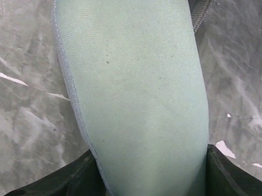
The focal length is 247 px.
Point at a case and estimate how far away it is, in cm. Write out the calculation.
Location: (141, 98)
Endpoints: (76, 120), (208, 120)
Size in the image = 208 - 76 = 132 px
Real size ≈ 6.4 cm
Distance from the camera = focal length * real size / size in the image = 247 * 6.4 / 132 = 12.0 cm
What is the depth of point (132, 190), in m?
0.116
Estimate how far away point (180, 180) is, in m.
0.119
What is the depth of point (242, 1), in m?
0.183
